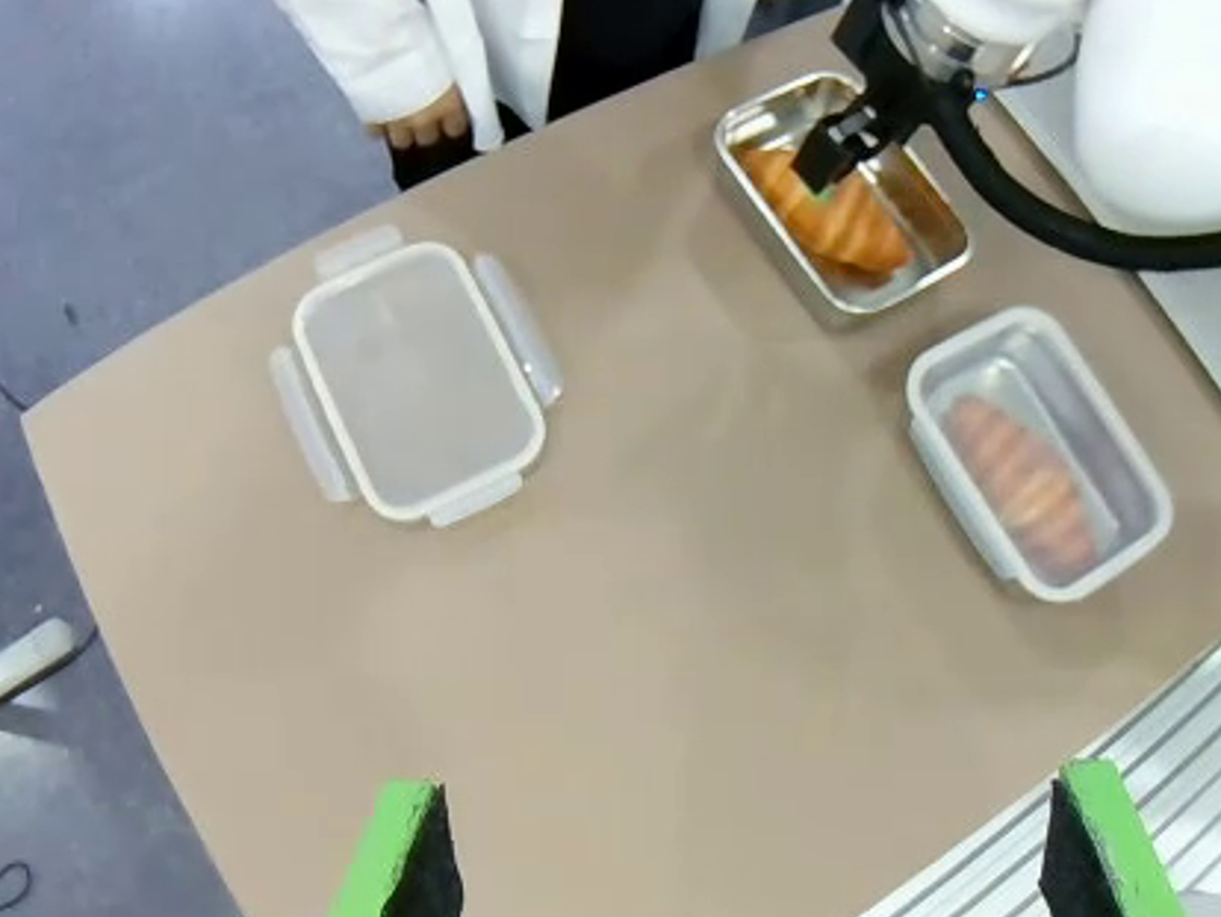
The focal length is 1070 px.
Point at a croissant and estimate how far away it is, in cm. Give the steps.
Pixel: (842, 228)
Edge pixels: (790, 234), (864, 179)
Apparent size = sqrt((864 - 790)**2 + (234 - 179)**2) = 92 px
Actual size ~ 6.7 cm
Distance from the camera = focal length * actual size / apparent size = 1070 * 6.7 / 92 = 77.9 cm
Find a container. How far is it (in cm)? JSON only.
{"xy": [1010, 361], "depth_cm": 76.9}
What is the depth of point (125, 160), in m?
1.66
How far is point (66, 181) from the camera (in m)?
1.63
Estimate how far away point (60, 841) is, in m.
1.37
